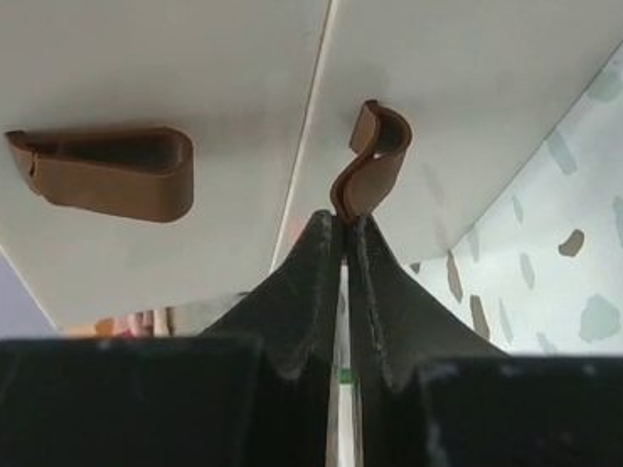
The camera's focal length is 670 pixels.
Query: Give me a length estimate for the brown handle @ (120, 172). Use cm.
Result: 3.5 centimetres
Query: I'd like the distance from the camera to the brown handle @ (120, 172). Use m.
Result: 0.132 metres
